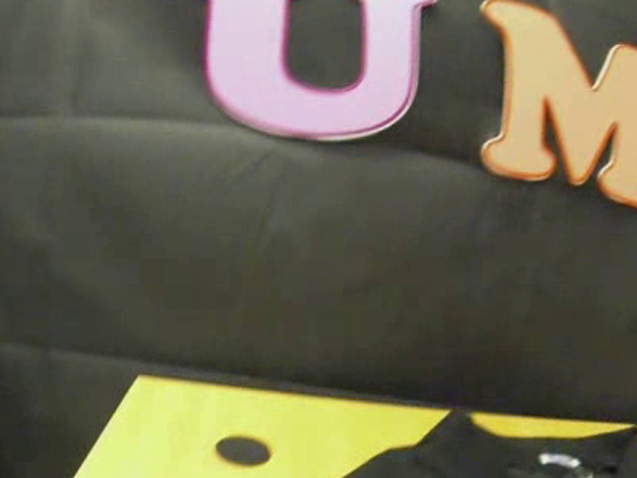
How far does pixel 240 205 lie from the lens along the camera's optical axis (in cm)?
61.5

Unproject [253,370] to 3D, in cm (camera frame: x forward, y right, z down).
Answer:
(63.5, -8.3, 19.6)

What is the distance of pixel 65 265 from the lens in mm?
583

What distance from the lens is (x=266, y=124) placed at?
0.61 metres

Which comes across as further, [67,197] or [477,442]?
[67,197]

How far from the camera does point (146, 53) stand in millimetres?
591

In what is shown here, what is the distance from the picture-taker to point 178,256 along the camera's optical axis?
23.97 inches

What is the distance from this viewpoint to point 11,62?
563mm

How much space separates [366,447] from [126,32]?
0.63m

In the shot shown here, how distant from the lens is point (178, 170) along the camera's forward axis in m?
0.60

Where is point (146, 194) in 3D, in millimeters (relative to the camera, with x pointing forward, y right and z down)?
(599, -207, -68)

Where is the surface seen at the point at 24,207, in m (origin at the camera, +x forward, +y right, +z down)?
(0.572, -0.370, -0.063)

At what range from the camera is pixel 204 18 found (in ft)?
1.95

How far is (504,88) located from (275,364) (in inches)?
20.81

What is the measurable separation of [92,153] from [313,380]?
443 millimetres

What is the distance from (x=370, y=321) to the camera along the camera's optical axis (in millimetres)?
651

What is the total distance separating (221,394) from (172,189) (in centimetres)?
28.9

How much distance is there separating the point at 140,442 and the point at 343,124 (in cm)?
47.2

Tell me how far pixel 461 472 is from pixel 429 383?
0.27m

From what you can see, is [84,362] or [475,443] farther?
[84,362]

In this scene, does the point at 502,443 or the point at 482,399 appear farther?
the point at 482,399
